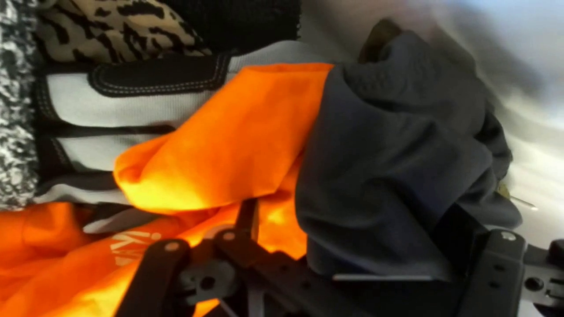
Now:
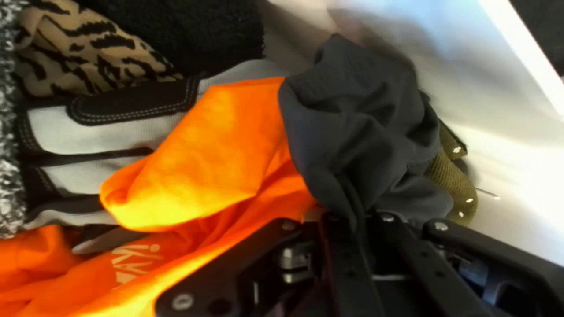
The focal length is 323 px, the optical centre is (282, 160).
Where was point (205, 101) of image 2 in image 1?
[236, 81]
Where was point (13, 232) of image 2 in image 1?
[22, 205]
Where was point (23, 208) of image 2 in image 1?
[34, 179]
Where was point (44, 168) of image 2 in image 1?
[60, 139]
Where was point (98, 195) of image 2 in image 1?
[112, 172]
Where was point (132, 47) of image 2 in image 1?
[161, 16]
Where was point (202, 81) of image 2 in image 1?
[233, 58]
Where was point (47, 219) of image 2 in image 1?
[59, 194]
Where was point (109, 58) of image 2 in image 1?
[135, 27]
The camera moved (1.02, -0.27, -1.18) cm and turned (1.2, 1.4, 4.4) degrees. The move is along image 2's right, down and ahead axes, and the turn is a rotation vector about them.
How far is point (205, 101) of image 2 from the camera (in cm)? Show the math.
In image 1: (236, 81)
Lens distortion: small
Corrected for the turn = (236, 81) rotated by (-1.2, -1.4, -4.4) degrees = (222, 92)
Shift in x = 222 - 205 = 17 px
Pixels from centre = 222 - 282 = -60 px
Depth = (focal length * move right - pixels from centre * move ahead) / shift = (323 * 1.02 - (-60) * (-1.18)) / 17 = (329.46 - 70.8) / 17 = 258.66 / 17 = 15.2 cm
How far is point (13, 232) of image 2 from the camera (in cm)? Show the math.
In image 1: (22, 205)
Lens distortion: small
Corrected for the turn = (22, 205) rotated by (-1.2, -1.4, -4.4) degrees = (12, 234)
Shift in y = 234 - 232 = 2 px, too small to triangulate
Depth ~ 16.8 cm
